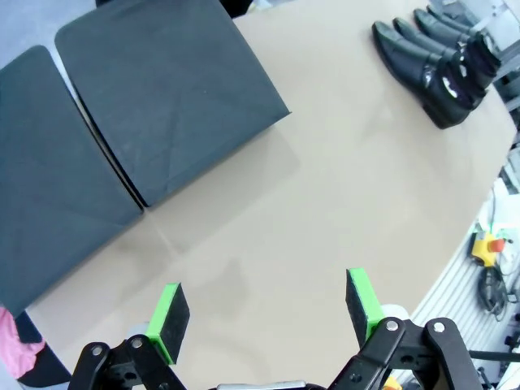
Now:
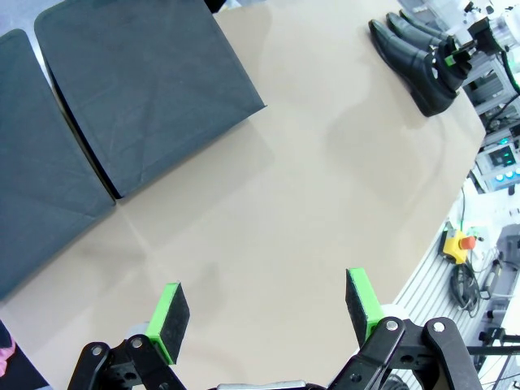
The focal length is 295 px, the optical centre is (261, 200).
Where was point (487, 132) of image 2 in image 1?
[518, 130]
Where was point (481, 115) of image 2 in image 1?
[512, 111]
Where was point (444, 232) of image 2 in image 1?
[474, 234]
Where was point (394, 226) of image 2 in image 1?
[421, 230]
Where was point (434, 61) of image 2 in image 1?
[462, 59]
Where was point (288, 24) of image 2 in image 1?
[313, 25]
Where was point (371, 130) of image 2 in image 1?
[400, 132]
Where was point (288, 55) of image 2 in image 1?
[314, 57]
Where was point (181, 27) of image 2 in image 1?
[202, 35]
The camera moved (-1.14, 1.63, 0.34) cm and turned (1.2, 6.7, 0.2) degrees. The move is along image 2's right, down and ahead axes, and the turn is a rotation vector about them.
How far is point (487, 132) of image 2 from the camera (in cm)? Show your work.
Same point in image 1: (518, 130)
Lens distortion: too large to triangulate
Depth ≈ 204.2 cm
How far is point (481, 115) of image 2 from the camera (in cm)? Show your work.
Same point in image 1: (512, 111)
Lens distortion: too large to triangulate
Depth ≈ 205.1 cm
